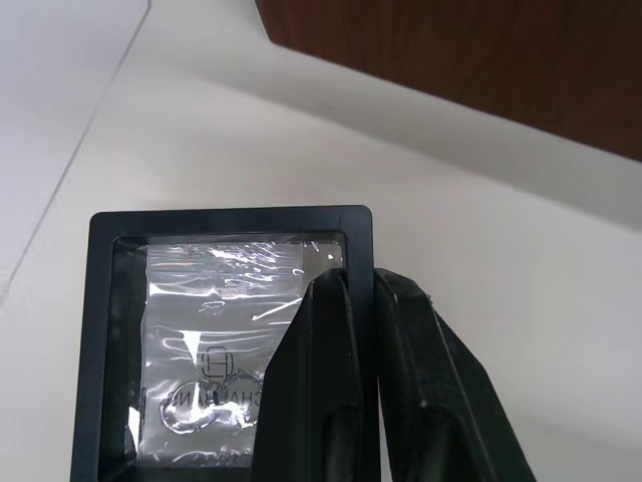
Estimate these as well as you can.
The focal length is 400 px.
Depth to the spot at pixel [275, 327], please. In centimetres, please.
Its depth is about 9.7 centimetres.
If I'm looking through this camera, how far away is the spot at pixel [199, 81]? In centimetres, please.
The depth is 14.8 centimetres.
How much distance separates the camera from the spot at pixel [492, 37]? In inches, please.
About 3.9 inches.
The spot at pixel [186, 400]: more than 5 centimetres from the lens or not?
Yes
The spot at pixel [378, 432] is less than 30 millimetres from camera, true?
No
